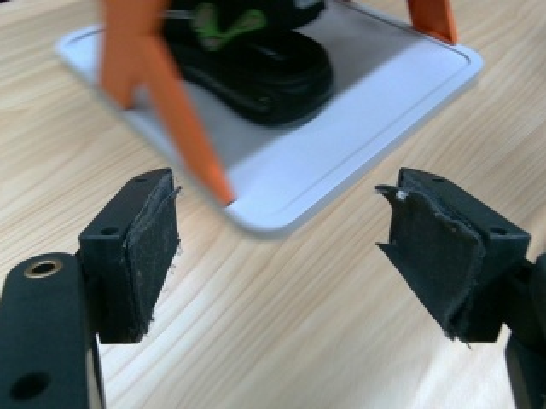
* **the spot at pixel <132, 203> z-depth:** 8.6 centimetres
* **orange leg pixel:** <156, 94>
* **the spot at pixel <154, 205> distance from the spot at pixel <261, 171>:** 13.1 centimetres
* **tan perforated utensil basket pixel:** tan perforated utensil basket not found
